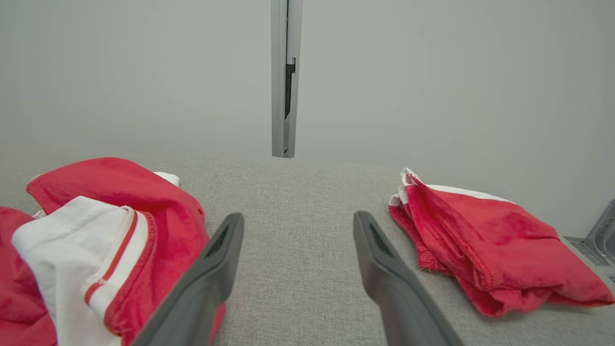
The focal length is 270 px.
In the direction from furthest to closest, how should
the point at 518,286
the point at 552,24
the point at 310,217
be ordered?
1. the point at 552,24
2. the point at 310,217
3. the point at 518,286

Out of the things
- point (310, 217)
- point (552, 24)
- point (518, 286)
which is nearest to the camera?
point (518, 286)

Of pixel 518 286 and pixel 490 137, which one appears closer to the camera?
pixel 518 286

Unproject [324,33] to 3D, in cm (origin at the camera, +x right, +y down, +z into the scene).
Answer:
(3.3, -28.0, 54.4)

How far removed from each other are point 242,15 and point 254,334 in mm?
556

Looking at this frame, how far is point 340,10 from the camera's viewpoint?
1.725 ft

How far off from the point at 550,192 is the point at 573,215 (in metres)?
0.12

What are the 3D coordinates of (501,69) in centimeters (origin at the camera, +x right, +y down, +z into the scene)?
(40.5, -21.8, 57.4)

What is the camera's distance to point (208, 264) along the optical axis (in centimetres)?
7.8

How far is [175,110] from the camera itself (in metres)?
0.62

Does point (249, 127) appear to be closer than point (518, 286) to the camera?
No

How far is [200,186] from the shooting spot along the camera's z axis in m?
0.34

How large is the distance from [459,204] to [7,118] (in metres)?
1.02

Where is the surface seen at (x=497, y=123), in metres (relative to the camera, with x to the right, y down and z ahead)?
(0.432, -0.112, 0.626)

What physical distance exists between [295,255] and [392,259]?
0.19m

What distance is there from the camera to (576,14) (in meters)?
0.53

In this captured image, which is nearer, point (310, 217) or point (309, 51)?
point (310, 217)

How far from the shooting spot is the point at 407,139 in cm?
64.2

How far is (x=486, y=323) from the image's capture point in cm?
22.0

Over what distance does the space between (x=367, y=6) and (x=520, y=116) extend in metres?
0.42

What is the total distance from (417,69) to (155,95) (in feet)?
1.91

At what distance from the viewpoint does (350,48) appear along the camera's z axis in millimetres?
556

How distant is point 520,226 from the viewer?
287 mm
